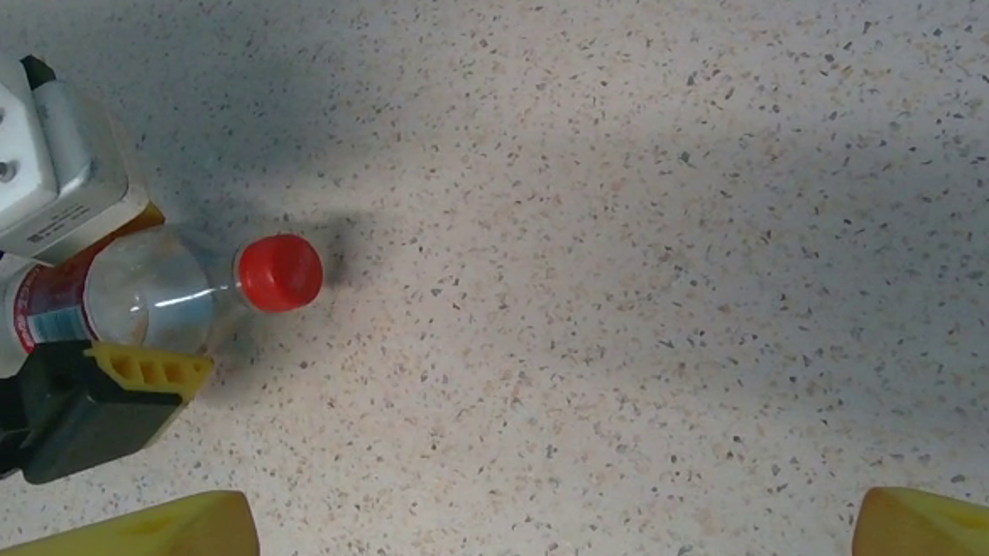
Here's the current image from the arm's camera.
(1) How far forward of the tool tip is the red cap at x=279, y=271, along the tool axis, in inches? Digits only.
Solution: 6.3
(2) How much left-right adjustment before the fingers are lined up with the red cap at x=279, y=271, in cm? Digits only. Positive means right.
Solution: -10.3
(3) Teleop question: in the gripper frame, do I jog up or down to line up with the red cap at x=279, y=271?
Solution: down
